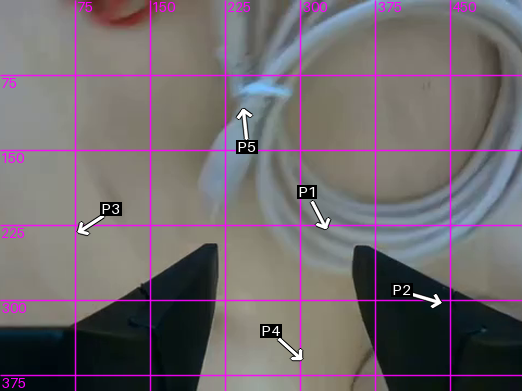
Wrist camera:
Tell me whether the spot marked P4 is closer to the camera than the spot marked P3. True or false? false
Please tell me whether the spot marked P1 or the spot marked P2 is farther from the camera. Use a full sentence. Comparing the spot marked P1 with the spot marked P2, the object at greater depth is the spot marked P1.
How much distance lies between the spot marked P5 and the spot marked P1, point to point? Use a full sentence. The distance from the spot marked P5 to the spot marked P1 is 77 millimetres.
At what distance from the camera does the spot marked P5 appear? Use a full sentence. In camera coordinates, the spot marked P5 has a depth of 161 millimetres.
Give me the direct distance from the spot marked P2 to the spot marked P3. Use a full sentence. In the real scene, the spot marked P2 and the spot marked P3 are separated by 160 millimetres, point to point.
